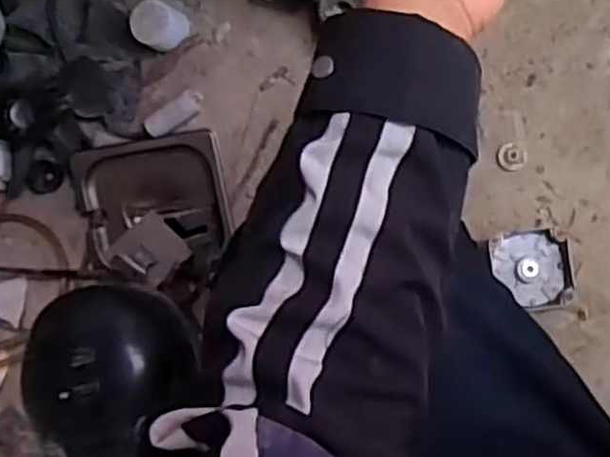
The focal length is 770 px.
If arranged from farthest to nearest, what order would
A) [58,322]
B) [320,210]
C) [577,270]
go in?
[577,270] > [58,322] > [320,210]

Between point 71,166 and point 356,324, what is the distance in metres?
0.632

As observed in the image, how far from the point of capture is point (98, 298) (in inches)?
26.82

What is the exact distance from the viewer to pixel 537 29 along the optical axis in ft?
2.596

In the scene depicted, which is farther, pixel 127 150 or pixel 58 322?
pixel 127 150

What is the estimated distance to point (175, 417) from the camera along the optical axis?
0.306 metres

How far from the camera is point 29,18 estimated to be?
0.931 metres

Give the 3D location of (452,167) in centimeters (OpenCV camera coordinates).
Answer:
(6.6, -2.8, 33.8)

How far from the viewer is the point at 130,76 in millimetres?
887

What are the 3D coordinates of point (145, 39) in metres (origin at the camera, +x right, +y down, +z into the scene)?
(-0.174, -0.208, 0.857)

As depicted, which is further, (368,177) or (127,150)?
(127,150)

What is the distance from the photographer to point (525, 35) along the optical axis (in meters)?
0.798

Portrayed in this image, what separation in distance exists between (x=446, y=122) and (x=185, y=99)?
560 mm

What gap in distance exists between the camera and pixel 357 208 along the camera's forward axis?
1.052ft

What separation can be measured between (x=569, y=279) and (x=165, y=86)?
492 millimetres

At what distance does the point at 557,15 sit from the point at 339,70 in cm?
53.7

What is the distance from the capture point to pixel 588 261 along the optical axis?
769 mm

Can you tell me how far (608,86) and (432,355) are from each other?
1.729ft

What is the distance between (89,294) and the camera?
67.8 centimetres

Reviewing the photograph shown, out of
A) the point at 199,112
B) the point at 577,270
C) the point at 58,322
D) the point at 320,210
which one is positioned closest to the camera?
the point at 320,210

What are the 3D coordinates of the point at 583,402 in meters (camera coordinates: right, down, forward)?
(0.159, 0.099, 0.429)

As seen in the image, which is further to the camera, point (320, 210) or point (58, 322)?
point (58, 322)

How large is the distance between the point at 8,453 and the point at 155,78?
0.446 m
